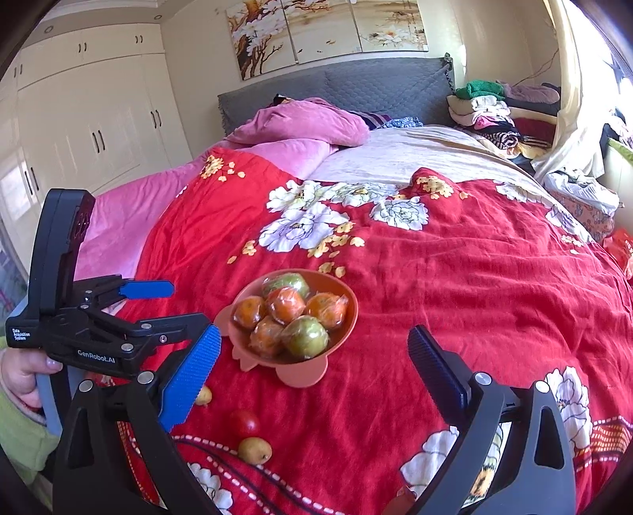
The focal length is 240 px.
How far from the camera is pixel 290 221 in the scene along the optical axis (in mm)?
463

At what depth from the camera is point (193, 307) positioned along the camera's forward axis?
0.31m

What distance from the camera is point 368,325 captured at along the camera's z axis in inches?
9.42

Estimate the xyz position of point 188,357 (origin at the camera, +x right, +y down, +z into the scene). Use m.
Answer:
(-0.049, 0.037, 0.080)

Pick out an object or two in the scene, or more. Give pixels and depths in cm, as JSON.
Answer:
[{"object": "red tomato", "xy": [243, 422], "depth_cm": 16.8}, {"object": "salmon-pink bowl", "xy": [350, 317], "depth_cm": 23.8}, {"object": "pillow", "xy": [300, 123], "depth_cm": 84.6}]

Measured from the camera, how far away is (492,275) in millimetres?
234

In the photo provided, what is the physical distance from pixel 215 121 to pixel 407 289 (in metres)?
2.73

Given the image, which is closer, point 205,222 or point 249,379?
point 249,379

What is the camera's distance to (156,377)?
0.07 m

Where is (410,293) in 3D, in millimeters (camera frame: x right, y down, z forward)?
(106, 36, 251)

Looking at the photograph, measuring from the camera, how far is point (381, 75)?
1471mm

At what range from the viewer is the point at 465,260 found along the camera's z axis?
26.1 centimetres

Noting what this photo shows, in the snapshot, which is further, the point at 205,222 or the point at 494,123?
the point at 494,123

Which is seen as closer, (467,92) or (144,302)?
(144,302)

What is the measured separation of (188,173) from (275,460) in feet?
1.93

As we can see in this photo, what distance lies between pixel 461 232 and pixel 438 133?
3.696ft

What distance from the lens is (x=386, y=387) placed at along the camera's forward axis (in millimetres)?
172

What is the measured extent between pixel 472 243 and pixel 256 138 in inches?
34.27
